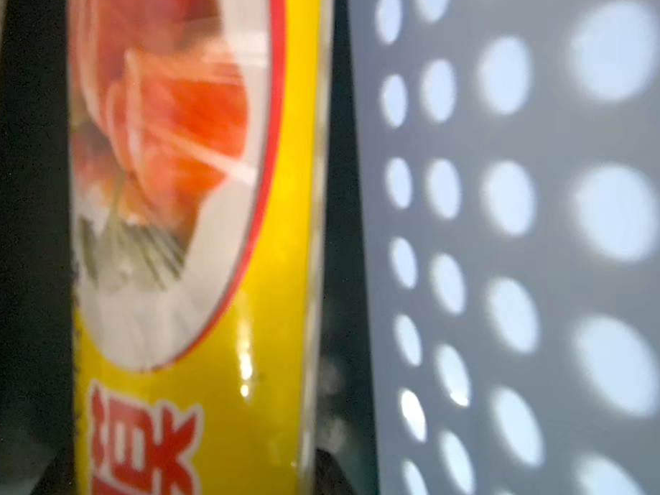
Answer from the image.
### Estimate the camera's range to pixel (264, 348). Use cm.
6.7 centimetres

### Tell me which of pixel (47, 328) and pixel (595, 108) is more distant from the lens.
Pixel (47, 328)

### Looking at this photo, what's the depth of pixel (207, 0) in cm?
5.7 centimetres

